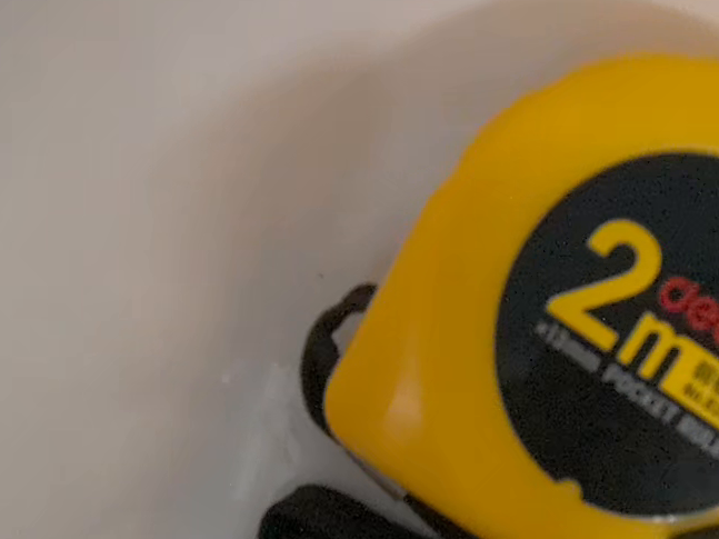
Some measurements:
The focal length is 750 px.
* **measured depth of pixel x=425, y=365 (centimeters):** 7.7
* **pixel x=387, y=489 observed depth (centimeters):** 10.2
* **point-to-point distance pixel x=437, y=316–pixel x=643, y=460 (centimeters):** 2.6
